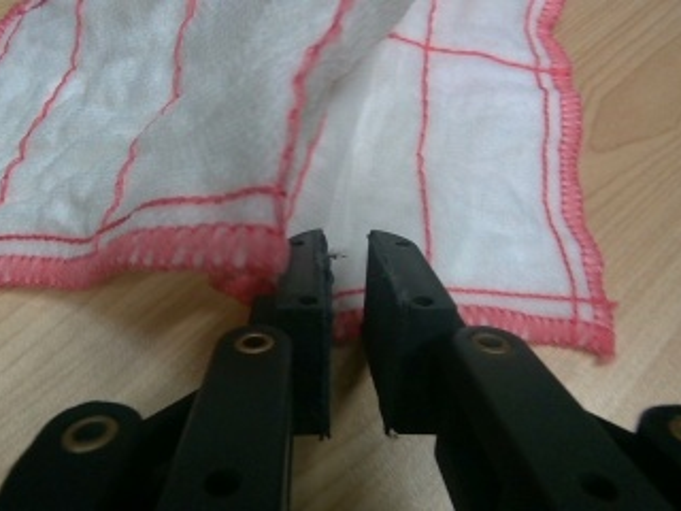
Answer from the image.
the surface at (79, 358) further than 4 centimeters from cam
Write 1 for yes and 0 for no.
1
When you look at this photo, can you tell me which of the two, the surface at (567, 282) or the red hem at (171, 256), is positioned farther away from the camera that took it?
The surface at (567, 282).
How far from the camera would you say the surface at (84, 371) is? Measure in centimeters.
10.1 centimeters.
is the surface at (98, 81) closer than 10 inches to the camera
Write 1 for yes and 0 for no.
1
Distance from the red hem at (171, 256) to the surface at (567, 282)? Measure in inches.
4.0 inches.
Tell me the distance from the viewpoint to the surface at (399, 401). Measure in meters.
0.076 meters.
